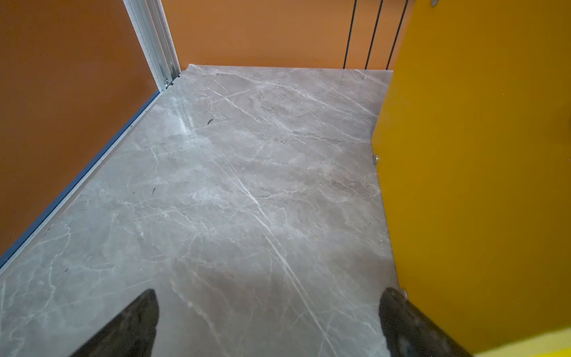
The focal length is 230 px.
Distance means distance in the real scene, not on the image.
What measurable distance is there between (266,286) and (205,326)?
1.85 inches

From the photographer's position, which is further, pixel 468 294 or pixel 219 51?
pixel 219 51

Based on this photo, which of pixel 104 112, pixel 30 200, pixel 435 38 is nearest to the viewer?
pixel 435 38

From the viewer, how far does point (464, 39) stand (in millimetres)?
120

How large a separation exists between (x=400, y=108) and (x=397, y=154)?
3.5cm

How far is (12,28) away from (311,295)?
0.366 metres

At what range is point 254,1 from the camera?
35.6 centimetres

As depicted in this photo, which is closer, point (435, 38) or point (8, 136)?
point (435, 38)

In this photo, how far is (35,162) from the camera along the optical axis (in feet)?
0.783

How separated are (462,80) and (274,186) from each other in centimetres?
15.8

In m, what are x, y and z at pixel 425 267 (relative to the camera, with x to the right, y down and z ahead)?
(0.080, 0.048, 0.140)

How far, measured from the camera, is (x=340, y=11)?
0.359 meters

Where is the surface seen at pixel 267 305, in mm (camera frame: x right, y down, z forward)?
(-13, 83, 163)

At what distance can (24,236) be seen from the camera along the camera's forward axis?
0.235 m

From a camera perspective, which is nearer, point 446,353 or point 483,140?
point 446,353

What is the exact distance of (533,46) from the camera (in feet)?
0.274

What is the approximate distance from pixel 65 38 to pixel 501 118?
16.30 inches

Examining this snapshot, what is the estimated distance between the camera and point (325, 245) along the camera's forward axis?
0.627 feet

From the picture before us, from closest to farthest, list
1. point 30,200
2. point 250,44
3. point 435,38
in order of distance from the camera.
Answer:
point 435,38 < point 30,200 < point 250,44

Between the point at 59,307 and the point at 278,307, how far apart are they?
15.8cm

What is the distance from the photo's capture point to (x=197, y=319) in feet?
0.511

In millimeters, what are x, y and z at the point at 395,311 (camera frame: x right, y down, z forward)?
(41, 46, 91)

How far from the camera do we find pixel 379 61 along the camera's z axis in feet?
1.327
